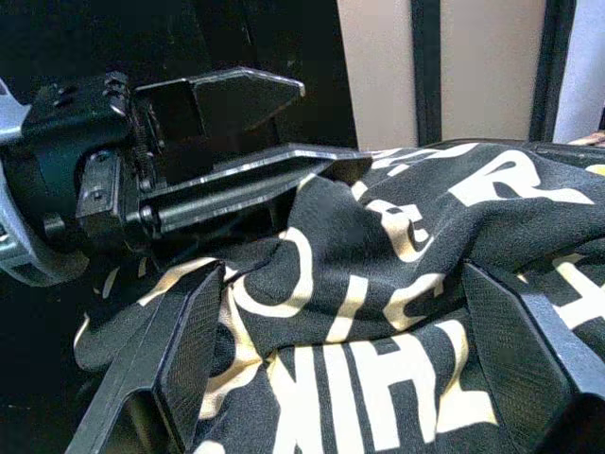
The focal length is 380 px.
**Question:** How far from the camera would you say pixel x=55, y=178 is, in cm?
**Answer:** I'd say 11.5 centimeters.

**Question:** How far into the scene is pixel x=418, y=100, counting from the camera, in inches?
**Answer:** Approximately 31.9 inches.

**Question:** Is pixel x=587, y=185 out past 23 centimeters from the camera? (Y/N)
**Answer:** N

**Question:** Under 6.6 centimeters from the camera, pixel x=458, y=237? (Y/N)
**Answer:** N

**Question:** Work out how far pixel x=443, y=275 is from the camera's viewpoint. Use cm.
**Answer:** 10.7 centimeters, roughly.

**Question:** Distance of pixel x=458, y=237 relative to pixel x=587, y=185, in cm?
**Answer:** About 4.1 centimeters.

